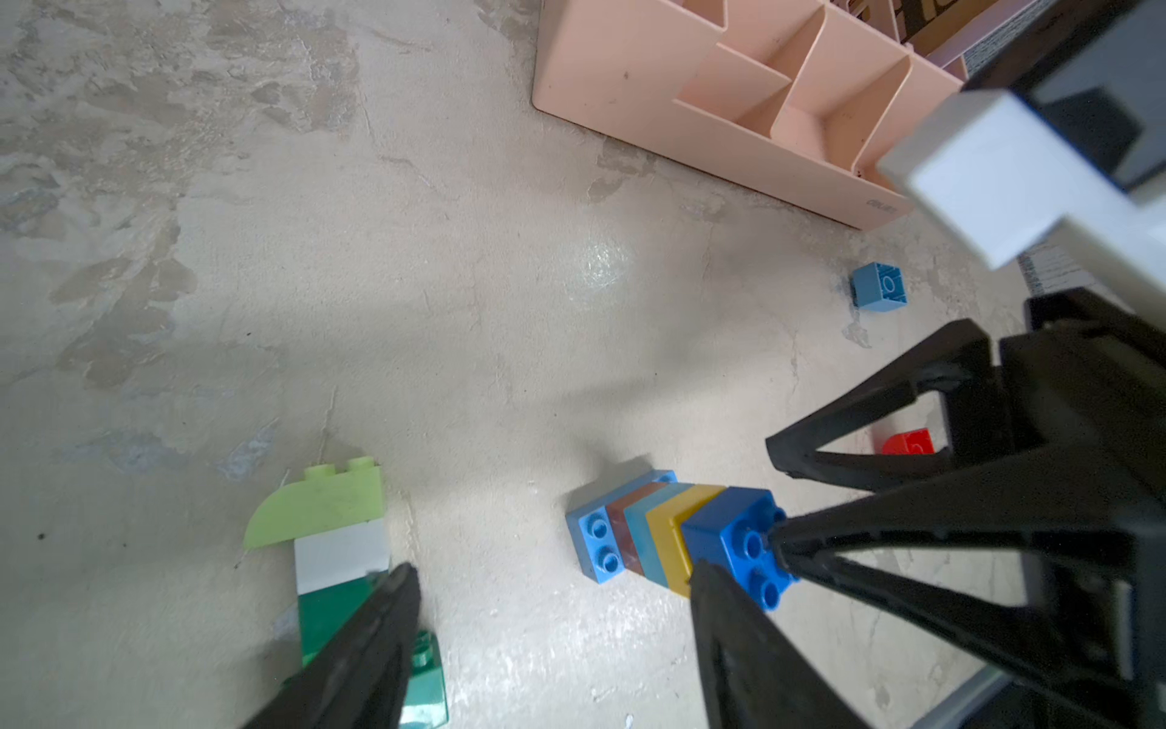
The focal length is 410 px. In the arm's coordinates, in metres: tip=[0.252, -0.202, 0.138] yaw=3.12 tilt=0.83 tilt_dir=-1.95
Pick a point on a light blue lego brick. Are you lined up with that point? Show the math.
Light blue lego brick: at (589, 525)
Where the gripper would land if lowered vertically: (478, 533)
Offset right in the image: about 0.053 m
Offset up in the image: about 0.003 m
Image right, in the arm's axes = (cos(yaw), sin(yaw)) = (cos(3.12), sin(3.12)) = (-1.000, 0.022)
Image up, in the arm's axes = (-sin(yaw), cos(yaw)) = (-0.022, -1.000)
Move = offset right * image right + offset up * image up = 0.053 * (-1.000, 0.022) + 0.003 * (-0.022, -1.000) = (-0.053, -0.002) m
Target = tip + move = (0.252, -0.202) + (-0.053, -0.002) = (0.199, -0.204) m
Length of the move = sqrt((-0.053)^2 + (-0.002)^2) = 0.053 m
Lined up (within 0.02 m)? 0.053 >= 0.02, so no
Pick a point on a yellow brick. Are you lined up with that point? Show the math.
Yellow brick: at (670, 514)
Where the gripper would land if lowered vertically: (478, 533)
Offset right in the image: about 0.067 m
Offset up in the image: about 0.009 m
Image right, in the arm's axes = (cos(yaw), sin(yaw)) = (cos(3.12), sin(3.12)) = (-1.000, 0.022)
Image up, in the arm's axes = (-sin(yaw), cos(yaw)) = (-0.022, -1.000)
Move = offset right * image right + offset up * image up = 0.067 * (-1.000, 0.022) + 0.009 * (-0.022, -1.000) = (-0.067, -0.008) m
Target = tip + move = (0.252, -0.202) + (-0.067, -0.008) = (0.185, -0.210) m
Length of the move = sqrt((-0.067)^2 + (-0.008)^2) = 0.067 m
Lined up (within 0.02 m)? 0.067 >= 0.02, so no
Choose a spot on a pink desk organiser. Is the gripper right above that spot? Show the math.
Pink desk organiser: at (767, 92)
Where the gripper would land if lowered vertically: (478, 533)
Offset right in the image: about 0.161 m
Offset up in the image: about 0.250 m
Image right, in the arm's axes = (cos(yaw), sin(yaw)) = (cos(3.12), sin(3.12)) = (-1.000, 0.022)
Image up, in the arm's axes = (-sin(yaw), cos(yaw)) = (-0.022, -1.000)
Move = offset right * image right + offset up * image up = 0.161 * (-1.000, 0.022) + 0.250 * (-0.022, -1.000) = (-0.167, -0.246) m
Target = tip + move = (0.252, -0.202) + (-0.167, -0.246) = (0.085, -0.448) m
Length of the move = sqrt((-0.167)^2 + (-0.246)^2) = 0.297 m
Lined up (within 0.02 m)? 0.297 >= 0.02, so no
